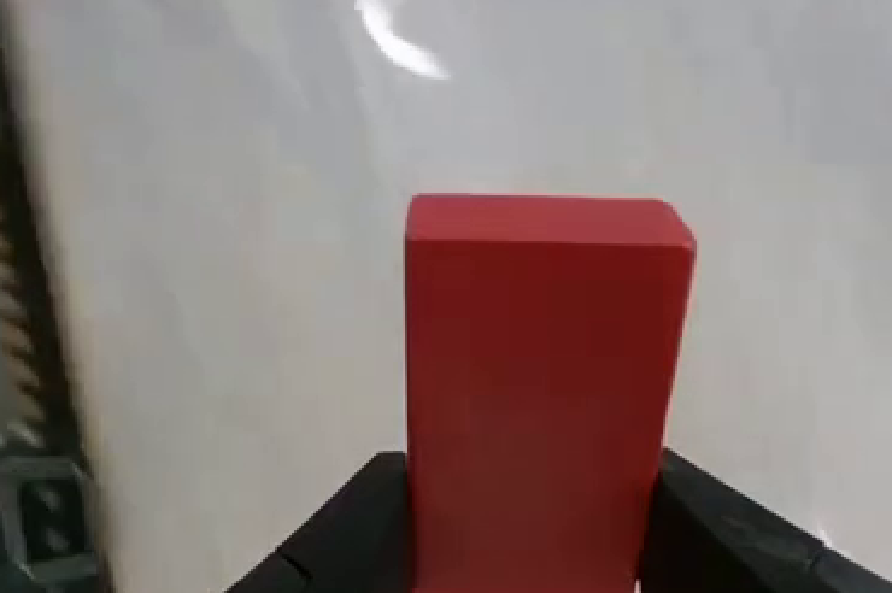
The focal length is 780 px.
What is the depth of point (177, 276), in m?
0.34
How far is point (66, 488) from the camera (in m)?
0.32
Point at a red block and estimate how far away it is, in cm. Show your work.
Pixel: (548, 278)
Edges: (408, 421), (664, 421)
Apparent size = 664 − 408 = 256 px
Actual size ≈ 2.9 cm
Depth = focal length × actual size ÷ apparent size = 780 × 2.9 ÷ 256 = 8.8 cm
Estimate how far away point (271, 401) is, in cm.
32.3
